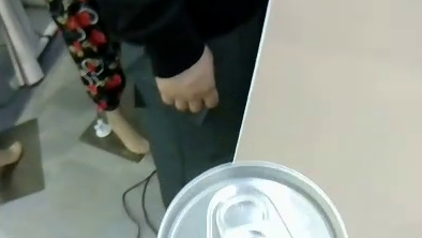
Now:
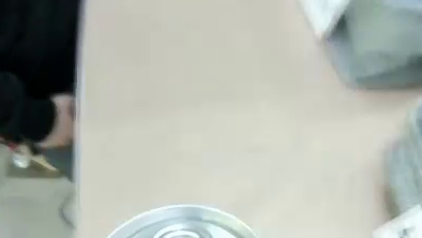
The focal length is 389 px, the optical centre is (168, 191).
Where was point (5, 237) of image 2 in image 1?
[55, 199]
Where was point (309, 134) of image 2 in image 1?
out of view
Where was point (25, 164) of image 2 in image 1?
[105, 134]
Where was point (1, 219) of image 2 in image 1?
[58, 179]
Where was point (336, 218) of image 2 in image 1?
out of view
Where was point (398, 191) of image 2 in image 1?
out of view
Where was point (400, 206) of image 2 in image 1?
out of view
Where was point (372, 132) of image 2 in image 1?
out of view
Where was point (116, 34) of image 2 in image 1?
out of view
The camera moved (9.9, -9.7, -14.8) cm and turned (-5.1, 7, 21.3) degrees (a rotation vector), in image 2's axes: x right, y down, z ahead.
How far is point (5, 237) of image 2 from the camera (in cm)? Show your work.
In image 1: (55, 199)
Lens distortion: too large to triangulate
Depth by eye ≈ 145.8 cm
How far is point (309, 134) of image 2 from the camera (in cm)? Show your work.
In image 1: out of view, so can't triangulate
Depth by eye ≈ 37.9 cm
